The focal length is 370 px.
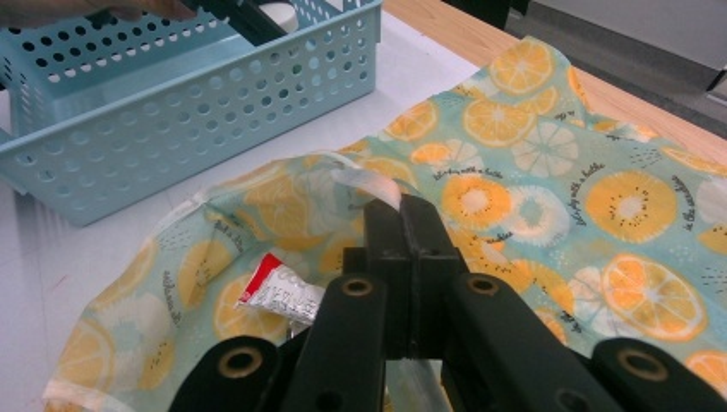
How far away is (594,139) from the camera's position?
0.249m

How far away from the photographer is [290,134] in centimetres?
32.1

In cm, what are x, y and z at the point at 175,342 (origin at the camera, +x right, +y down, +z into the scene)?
(-10.2, 7.5, 20.2)

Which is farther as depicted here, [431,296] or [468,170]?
[468,170]

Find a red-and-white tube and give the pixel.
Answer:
(280, 297)

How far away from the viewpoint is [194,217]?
0.214 meters

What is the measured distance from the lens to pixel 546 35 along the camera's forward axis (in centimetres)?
155.4

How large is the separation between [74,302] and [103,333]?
0.267 feet

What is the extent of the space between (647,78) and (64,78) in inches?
65.00

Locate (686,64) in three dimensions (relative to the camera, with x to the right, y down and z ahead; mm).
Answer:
(1095, -477, 1252)

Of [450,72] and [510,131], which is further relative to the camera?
[450,72]

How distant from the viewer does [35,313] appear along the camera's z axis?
233mm

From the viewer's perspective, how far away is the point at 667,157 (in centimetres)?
22.7

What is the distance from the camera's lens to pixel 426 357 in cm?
8.4

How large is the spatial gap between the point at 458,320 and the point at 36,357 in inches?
10.34

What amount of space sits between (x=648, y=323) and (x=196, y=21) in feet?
1.541

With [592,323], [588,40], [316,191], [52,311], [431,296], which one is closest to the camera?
[431,296]

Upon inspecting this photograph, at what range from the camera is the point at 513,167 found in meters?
0.269
